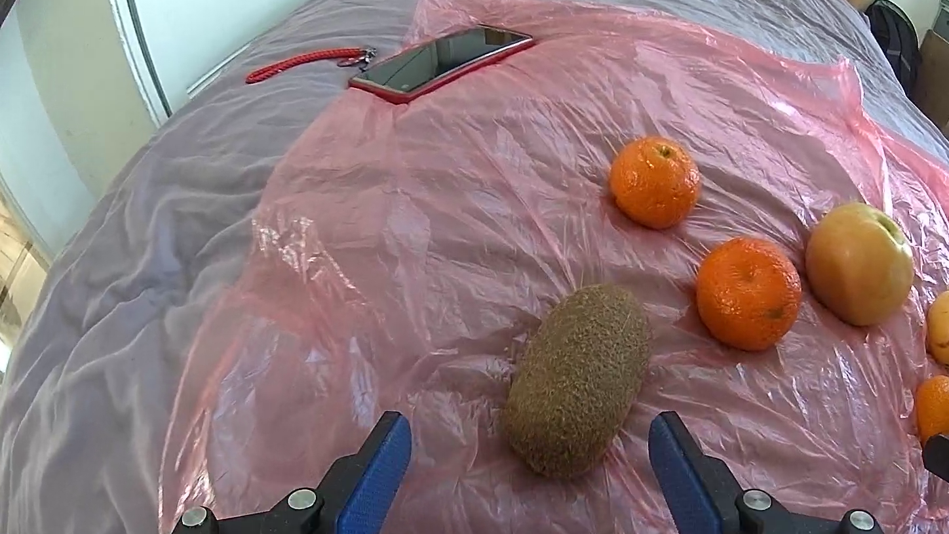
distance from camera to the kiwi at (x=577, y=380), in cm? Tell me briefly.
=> In this image, the depth of the kiwi at (x=577, y=380) is roughly 12 cm.
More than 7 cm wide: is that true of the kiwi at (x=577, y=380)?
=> no
